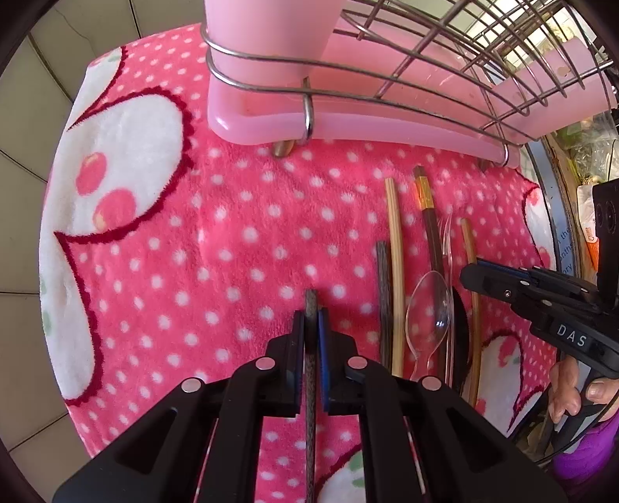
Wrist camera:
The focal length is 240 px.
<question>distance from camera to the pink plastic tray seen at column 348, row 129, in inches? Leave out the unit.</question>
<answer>4</answer>
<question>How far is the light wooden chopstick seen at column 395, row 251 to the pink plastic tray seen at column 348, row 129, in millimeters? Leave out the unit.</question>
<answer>71</answer>
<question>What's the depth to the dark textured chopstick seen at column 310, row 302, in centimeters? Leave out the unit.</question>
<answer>12</answer>
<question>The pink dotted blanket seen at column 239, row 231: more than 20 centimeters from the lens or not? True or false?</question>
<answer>false</answer>
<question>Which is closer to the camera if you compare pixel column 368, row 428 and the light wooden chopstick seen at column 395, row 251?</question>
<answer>pixel column 368, row 428</answer>
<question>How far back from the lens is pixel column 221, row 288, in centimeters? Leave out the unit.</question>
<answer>11</answer>
